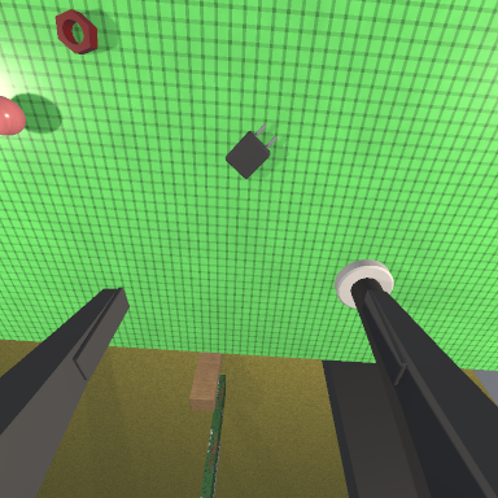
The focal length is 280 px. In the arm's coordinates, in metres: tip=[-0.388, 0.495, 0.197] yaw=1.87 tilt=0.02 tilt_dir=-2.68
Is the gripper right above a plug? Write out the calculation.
Plug: pixel (249, 153)
Spot straight below the gripper: (257, 157)
Offset right in the image ≈ -0.010 m
Offset up in the image ≈ 0.004 m
Image right, in the arm's axes = (cos(yaw), sin(yaw)) = (cos(1.87), sin(1.87)) = (-0.295, 0.956)
Image up, in the arm's axes = (-sin(yaw), cos(yaw)) = (-0.956, -0.295)
Move = offset right × image right + offset up × image up = -0.010 × (-0.295, 0.956) + 0.004 × (-0.956, -0.295) = (-0.001, -0.011) m
Goal = tip + move = (-0.388, 0.495) + (-0.001, -0.011) = (-0.389, 0.484) m
Distance to move = √((-0.001)² + (-0.011)²) = 0.011 m
Lined up (within 0.02 m)? 0.011 < 0.02, so yes
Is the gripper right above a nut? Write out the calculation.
Nut: pixel (68, 36)
Spot straight below the gripper: (257, 157)
Offset right in the image ≈ -0.197 m
Offset up in the image ≈ 0.120 m
Image right, in the arm's axes = (cos(yaw), sin(yaw)) = (cos(1.87), sin(1.87)) = (-0.295, 0.956)
Image up, in the arm's axes = (-sin(yaw), cos(yaw)) = (-0.956, -0.295)
Move = offset right × image right + offset up × image up = -0.197 × (-0.295, 0.956) + 0.120 × (-0.956, -0.295) = (-0.057, -0.224) m
Goal = tip + move = (-0.388, 0.495) + (-0.057, -0.224) = (-0.445, 0.271) m
Distance to move = √((-0.057)² + (-0.224)²) = 0.231 m
Lined up (within 0.02 m)? 0.231 ≥ 0.02, so no
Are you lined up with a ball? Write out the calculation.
Ball: pixel (0, 114)
Spot straight below the gripper: (257, 157)
Offset right in the image ≈ -0.282 m
Offset up in the image ≈ 0.050 m
Image right, in the arm's axes = (cos(yaw), sin(yaw)) = (cos(1.87), sin(1.87)) = (-0.295, 0.956)
Image up, in the arm's axes = (-sin(yaw), cos(yaw)) = (-0.956, -0.295)
Move = offset right × image right + offset up × image up = -0.282 × (-0.295, 0.956) + 0.050 × (-0.956, -0.295) = (0.035, -0.284) m
Goal = tip + move = (-0.388, 0.495) + (0.035, -0.284) = (-0.353, 0.211) m
Distance to move = √(0.035² + (-0.284)²) = 0.286 m
Lined up (within 0.02 m)? 0.286 ≥ 0.02, so no
